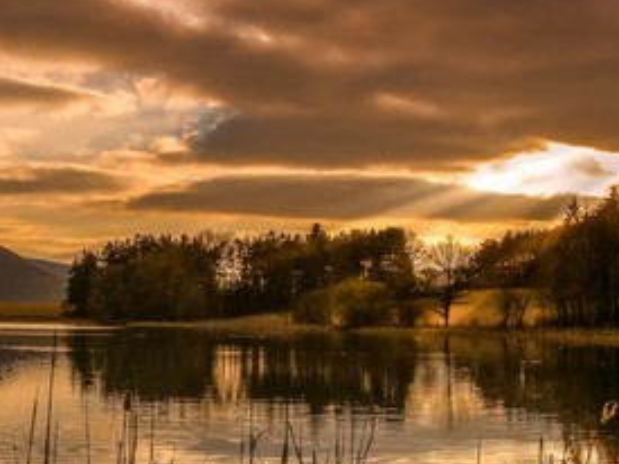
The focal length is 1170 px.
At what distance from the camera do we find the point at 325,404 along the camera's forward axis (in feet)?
130

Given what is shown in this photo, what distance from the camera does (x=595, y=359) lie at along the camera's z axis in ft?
210

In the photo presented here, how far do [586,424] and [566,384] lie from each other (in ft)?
51.2

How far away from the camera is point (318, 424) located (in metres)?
33.3

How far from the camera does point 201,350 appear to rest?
252ft

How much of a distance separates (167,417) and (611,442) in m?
13.0

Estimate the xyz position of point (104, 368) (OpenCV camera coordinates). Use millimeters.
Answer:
(-10109, 6725, 57143)

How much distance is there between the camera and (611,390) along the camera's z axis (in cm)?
4444

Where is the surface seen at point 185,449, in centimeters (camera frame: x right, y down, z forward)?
(-293, 514, 2750)

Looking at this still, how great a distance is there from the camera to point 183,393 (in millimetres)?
43632

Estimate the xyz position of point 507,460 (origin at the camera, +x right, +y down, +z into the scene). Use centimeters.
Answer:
(437, 507, 2634)

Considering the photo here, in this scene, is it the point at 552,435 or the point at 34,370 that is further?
the point at 34,370

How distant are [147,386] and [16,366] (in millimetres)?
14319

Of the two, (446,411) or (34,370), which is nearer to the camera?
(446,411)

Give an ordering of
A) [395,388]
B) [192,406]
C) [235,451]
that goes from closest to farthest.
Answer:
[235,451], [192,406], [395,388]

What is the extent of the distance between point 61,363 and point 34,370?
6.90m

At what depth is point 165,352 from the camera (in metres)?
73.7

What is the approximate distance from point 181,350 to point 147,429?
45.1m

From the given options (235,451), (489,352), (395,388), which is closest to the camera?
(235,451)

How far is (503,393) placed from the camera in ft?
146

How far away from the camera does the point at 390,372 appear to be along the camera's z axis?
55.0 metres

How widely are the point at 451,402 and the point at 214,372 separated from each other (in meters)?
16.5
